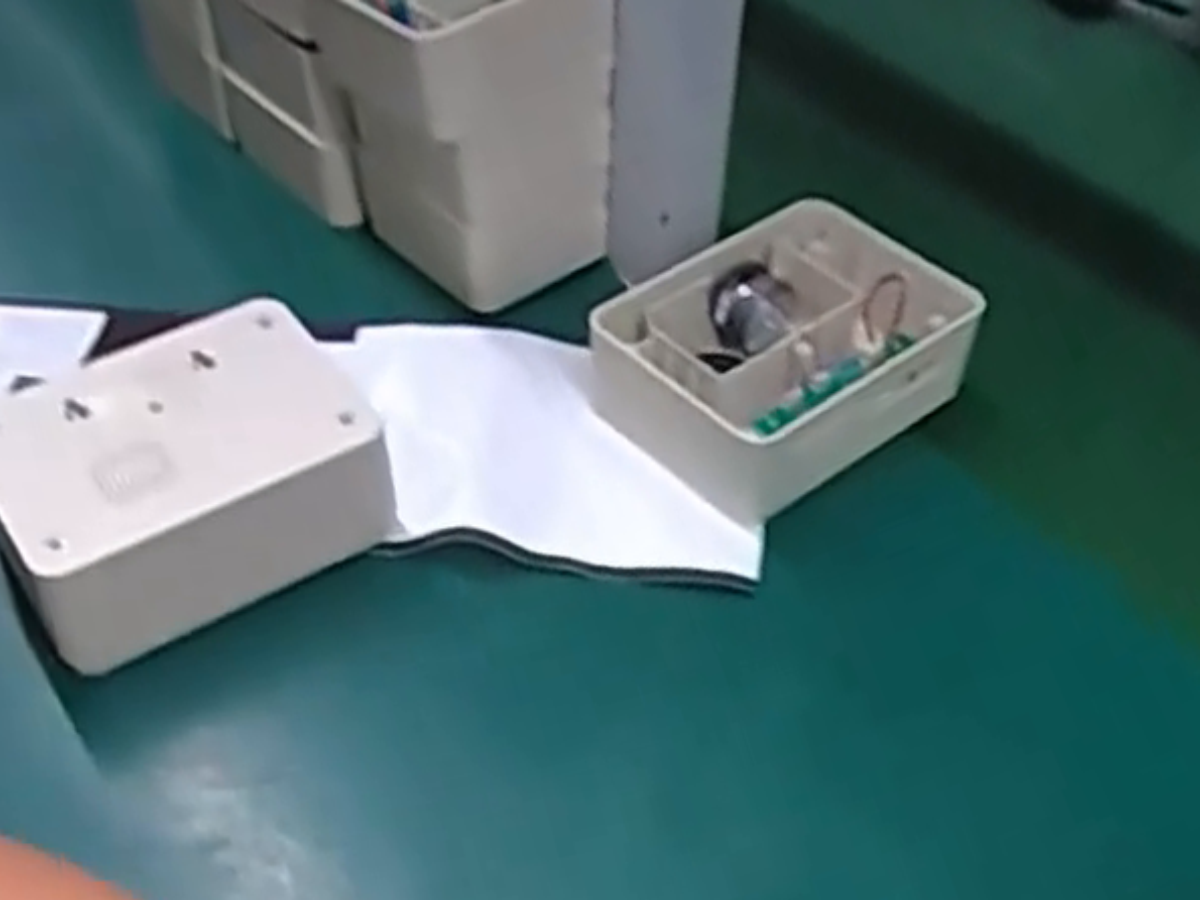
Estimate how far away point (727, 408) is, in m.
0.593
